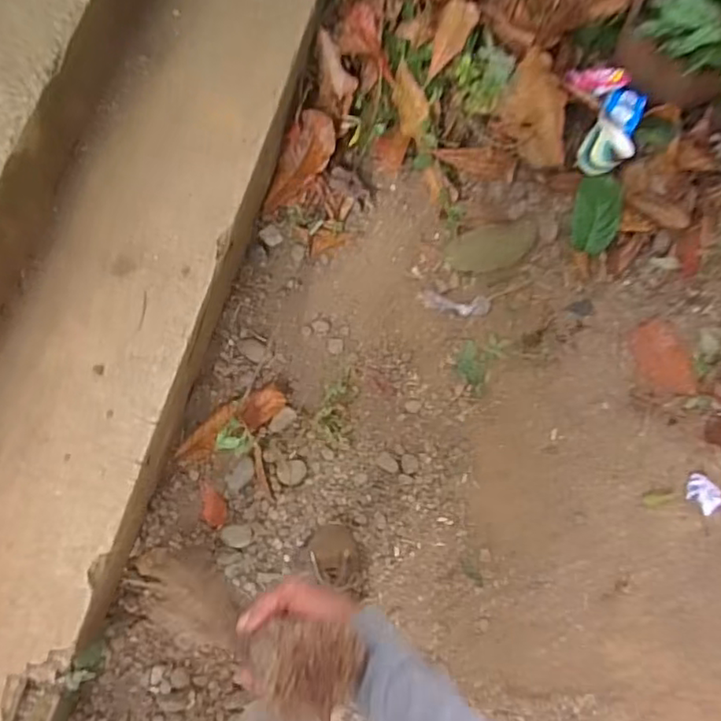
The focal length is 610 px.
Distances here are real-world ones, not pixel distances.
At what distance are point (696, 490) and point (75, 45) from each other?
4.612ft

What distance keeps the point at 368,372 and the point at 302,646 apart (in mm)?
821

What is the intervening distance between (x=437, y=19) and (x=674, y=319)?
32.54 inches

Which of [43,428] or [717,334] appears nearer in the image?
[43,428]

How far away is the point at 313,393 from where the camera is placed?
1.223 meters

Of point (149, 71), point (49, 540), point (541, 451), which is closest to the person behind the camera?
point (49, 540)

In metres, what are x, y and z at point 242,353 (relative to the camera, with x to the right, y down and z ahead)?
(-0.233, -0.013, 1.218)

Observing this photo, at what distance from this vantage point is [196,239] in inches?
42.58

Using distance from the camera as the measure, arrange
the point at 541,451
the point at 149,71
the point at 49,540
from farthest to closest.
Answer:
the point at 541,451 → the point at 149,71 → the point at 49,540

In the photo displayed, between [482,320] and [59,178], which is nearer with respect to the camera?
[59,178]

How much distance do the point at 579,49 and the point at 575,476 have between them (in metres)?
0.954

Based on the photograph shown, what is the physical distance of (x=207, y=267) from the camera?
1.070 metres

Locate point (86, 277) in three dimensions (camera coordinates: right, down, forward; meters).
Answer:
(-0.463, -0.140, 1.038)

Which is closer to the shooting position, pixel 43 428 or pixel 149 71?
pixel 43 428

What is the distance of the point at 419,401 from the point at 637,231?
595mm

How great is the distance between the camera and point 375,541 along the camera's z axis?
1.176 m

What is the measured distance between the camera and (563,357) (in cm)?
130.2

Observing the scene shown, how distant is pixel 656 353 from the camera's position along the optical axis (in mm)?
1326

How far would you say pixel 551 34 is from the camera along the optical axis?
1309 millimetres

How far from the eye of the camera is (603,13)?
4.604 feet

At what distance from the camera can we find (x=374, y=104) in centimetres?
130.0

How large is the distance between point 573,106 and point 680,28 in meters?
0.304

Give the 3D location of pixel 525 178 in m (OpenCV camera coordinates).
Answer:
(0.363, -0.401, 1.352)
